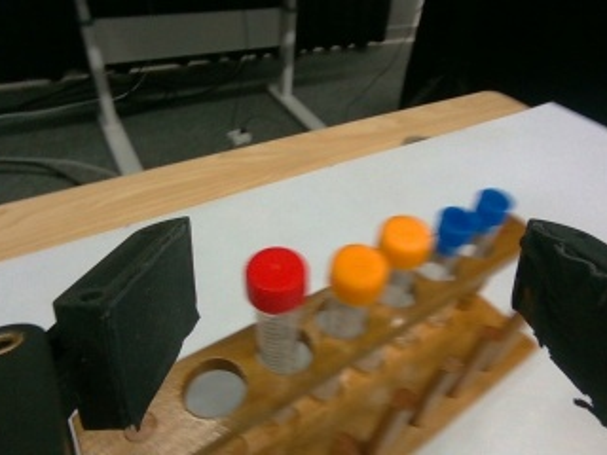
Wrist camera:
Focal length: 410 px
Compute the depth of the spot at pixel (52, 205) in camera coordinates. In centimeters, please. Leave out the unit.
37.0

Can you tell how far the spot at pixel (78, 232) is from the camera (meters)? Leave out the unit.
0.349

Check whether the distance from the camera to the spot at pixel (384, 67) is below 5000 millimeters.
Yes

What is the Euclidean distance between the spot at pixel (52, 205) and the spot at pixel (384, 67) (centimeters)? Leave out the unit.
225.5

